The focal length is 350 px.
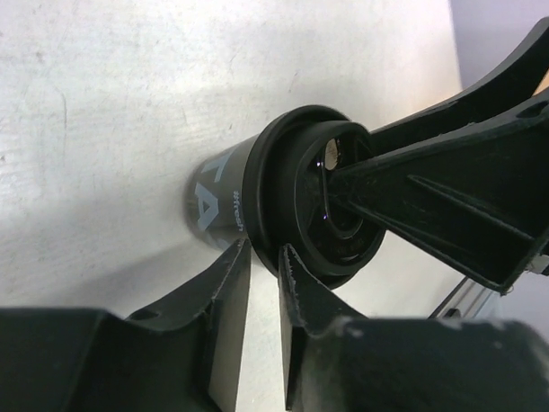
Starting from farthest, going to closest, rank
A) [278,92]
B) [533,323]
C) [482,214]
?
[533,323] → [278,92] → [482,214]

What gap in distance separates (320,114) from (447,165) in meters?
0.062

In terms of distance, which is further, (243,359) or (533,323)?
(533,323)

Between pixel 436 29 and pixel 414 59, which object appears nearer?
pixel 414 59

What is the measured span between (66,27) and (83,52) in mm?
13

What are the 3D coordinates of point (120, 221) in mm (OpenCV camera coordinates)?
(-86, 9, 198)

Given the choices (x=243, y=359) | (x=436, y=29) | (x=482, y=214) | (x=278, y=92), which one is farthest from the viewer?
(x=436, y=29)

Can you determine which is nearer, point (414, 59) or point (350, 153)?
point (350, 153)

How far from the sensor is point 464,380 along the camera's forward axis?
29 millimetres

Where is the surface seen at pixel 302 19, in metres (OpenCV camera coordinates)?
(0.024, -0.160, 0.303)

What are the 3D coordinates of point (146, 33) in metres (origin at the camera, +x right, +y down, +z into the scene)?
(-0.077, -0.103, 0.211)

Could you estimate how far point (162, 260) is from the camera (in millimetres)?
214

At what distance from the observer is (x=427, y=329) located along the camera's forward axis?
0.032 m

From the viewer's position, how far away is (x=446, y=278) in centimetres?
48.3

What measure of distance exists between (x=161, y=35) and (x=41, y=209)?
124mm

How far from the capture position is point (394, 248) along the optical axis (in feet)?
1.283

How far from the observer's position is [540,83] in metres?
0.169

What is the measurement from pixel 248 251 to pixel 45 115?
128 millimetres

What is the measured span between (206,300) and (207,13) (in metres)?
0.221

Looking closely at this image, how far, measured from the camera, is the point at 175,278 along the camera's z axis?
0.219 metres

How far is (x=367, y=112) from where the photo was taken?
0.365 metres

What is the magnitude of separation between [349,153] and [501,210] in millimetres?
65

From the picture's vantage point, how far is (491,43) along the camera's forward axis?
1.825ft
